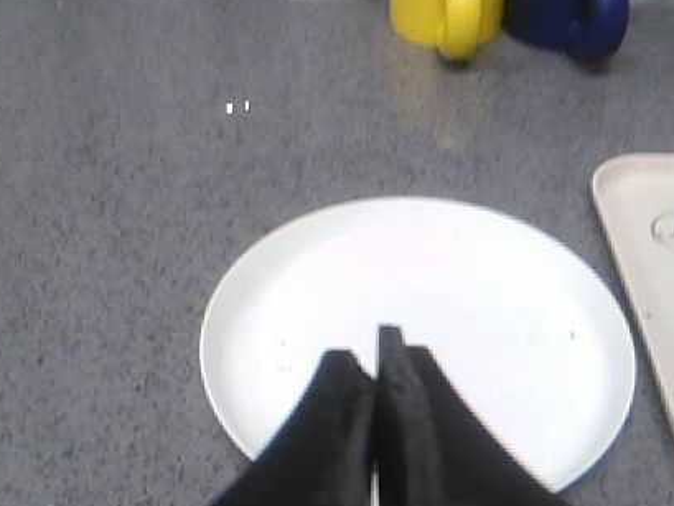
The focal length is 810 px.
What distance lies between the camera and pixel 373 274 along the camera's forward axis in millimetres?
405

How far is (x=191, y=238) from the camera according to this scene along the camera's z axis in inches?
17.04

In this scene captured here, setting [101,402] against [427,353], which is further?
[101,402]

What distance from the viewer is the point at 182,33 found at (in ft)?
2.013

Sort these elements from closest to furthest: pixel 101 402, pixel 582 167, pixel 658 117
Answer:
1. pixel 101 402
2. pixel 582 167
3. pixel 658 117

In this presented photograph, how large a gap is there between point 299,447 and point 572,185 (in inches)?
15.73

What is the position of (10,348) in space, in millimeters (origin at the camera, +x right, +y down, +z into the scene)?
(-147, 43, 377)

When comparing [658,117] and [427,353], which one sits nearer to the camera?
[427,353]

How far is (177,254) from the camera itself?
16.70 inches

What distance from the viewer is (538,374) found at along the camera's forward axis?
13.96 inches

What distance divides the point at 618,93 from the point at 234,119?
258mm

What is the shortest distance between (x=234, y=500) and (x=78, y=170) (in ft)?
1.411

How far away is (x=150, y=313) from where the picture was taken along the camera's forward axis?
1.288 ft

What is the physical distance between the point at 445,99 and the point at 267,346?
24.2cm

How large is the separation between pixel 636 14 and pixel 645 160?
233 mm

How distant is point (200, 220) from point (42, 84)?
0.195 metres

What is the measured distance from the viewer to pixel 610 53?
546 mm

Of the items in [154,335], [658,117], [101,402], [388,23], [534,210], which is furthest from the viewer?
[388,23]

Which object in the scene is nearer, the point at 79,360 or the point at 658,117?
the point at 79,360

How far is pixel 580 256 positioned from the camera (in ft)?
1.362

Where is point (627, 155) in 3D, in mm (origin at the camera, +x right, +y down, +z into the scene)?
(168, -56, 459)

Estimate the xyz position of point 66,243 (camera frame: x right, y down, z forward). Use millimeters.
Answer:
(-141, -5, 431)

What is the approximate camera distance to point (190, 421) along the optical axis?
0.345 meters
